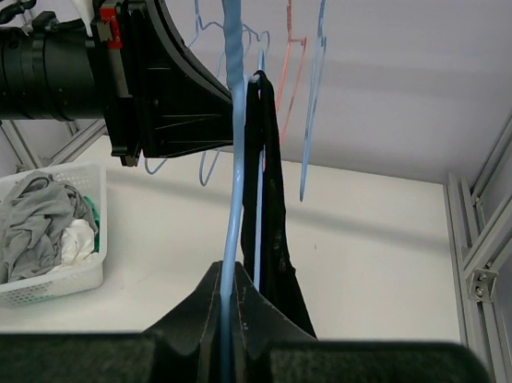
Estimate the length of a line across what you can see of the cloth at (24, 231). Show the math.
Real size ≈ 15.9 cm
Edges: (0, 205), (55, 265)
Size in the image = √((55 - 0)² + (265 - 205)²) = 81 px
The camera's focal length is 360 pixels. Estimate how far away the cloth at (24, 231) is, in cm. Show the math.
Depth = focal length × real size / size in the image = 360 × 15.9 / 81 = 70.7 cm
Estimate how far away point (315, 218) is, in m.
0.818
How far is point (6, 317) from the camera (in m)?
0.680
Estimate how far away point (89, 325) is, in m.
0.655
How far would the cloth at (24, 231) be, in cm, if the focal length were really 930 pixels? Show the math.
Depth = focal length × real size / size in the image = 930 × 15.9 / 81 = 182.6 cm
